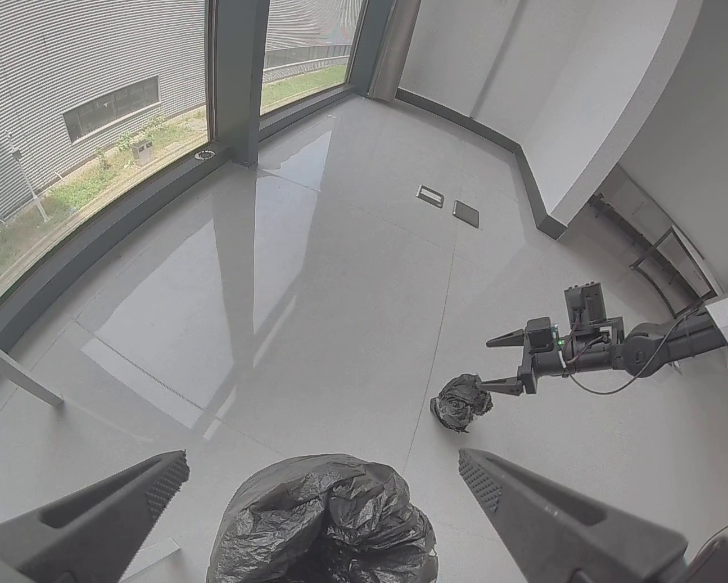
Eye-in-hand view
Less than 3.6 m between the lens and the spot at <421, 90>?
Yes.
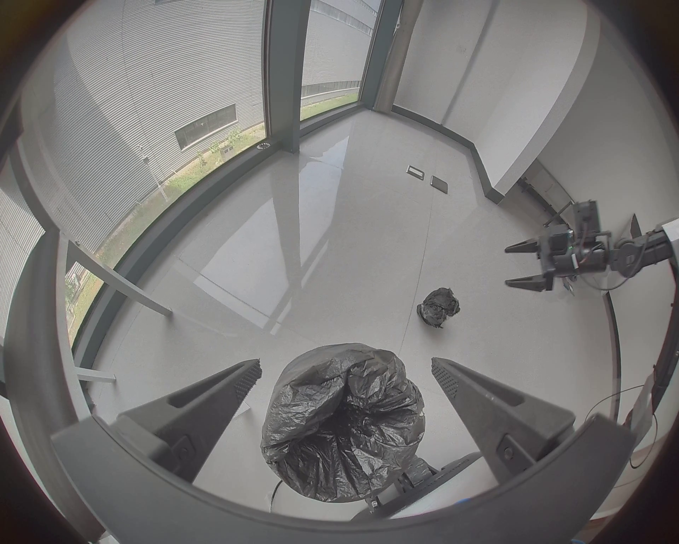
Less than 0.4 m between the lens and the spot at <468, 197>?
No.
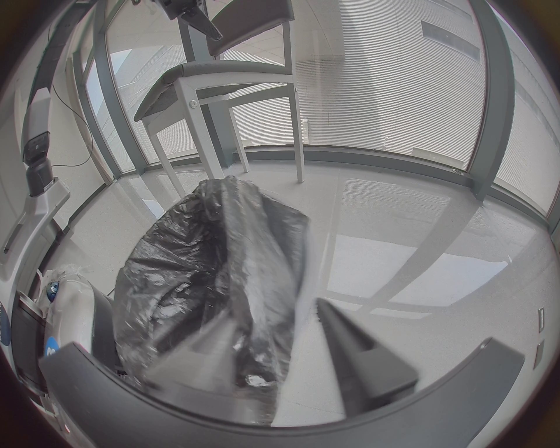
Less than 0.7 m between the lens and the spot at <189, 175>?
No.
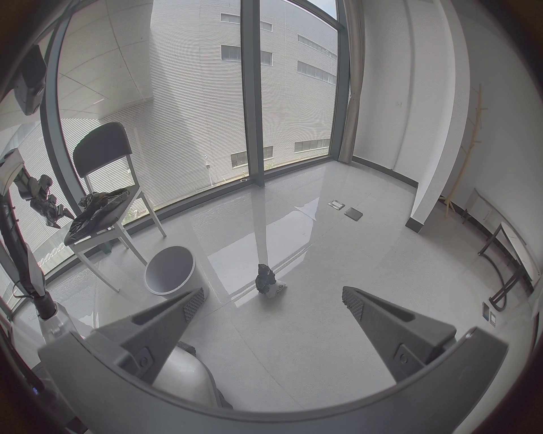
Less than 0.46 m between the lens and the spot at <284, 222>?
No.
